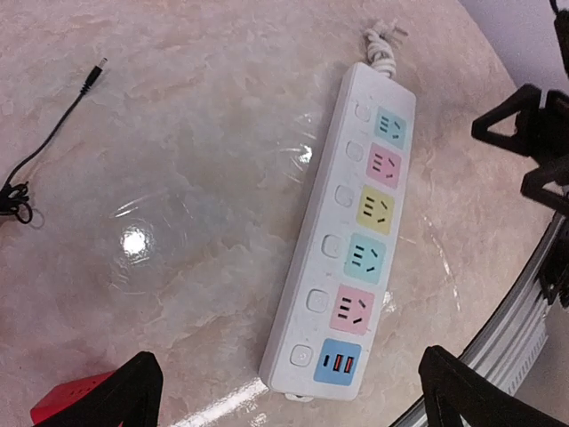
Operator: Please tell me the depth of the surface at [253, 47] as seen from the camera.
Robot: 280 millimetres
Operator: Please tell me the depth of the surface at [55, 238] as seen from the camera.
Robot: 193 millimetres
Operator: Please tell me the depth of the surface at [106, 44] as seen from the camera.
Robot: 231 millimetres
Operator: Please tell me the depth of the surface at [524, 277] as seen from the camera.
Robot: 362 millimetres
Operator: Please tell me the depth of the surface at [429, 323] as seen from the camera.
Robot: 287 millimetres
Operator: Please tell me the depth of the surface at [167, 252] as seen from the camera.
Robot: 221 millimetres
Operator: Tell me the distance from the viewpoint to the surface at [525, 34].
Robot: 438 millimetres
Operator: I need the actual distance from the surface at [429, 323] to the surface at [106, 44], not the on-screen one.
Robot: 420 millimetres
